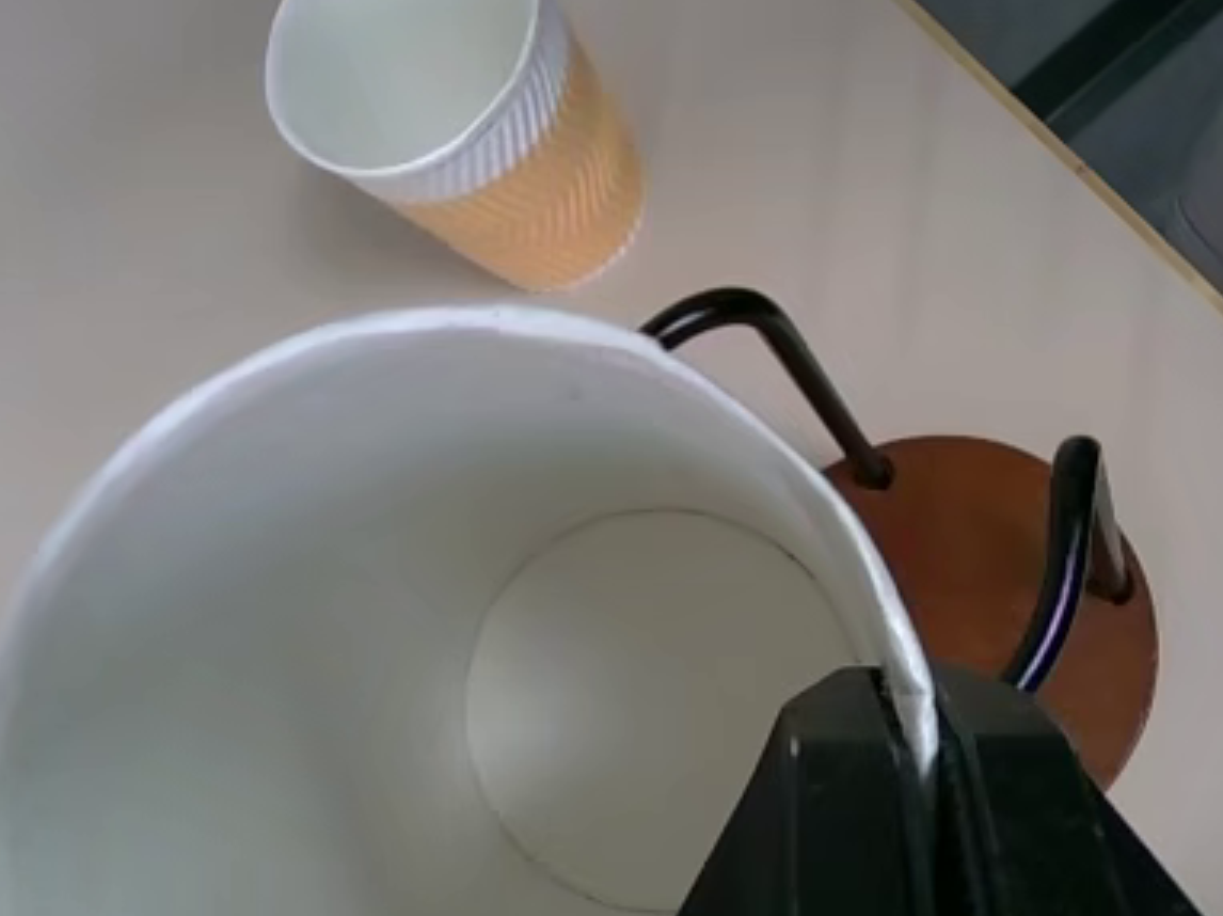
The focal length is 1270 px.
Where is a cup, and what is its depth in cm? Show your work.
Location: (523, 171)
Edge pixels: (330, 172), (573, 42)
Apparent size = √((573 − 330)² + (172 − 42)²) = 276 px
True size ≈ 6.2 cm
Depth = focal length × true size / apparent size = 1270 × 6.2 / 276 = 28.5 cm
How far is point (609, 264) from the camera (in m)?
0.35
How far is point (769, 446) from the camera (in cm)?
8.7
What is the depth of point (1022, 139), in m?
0.33
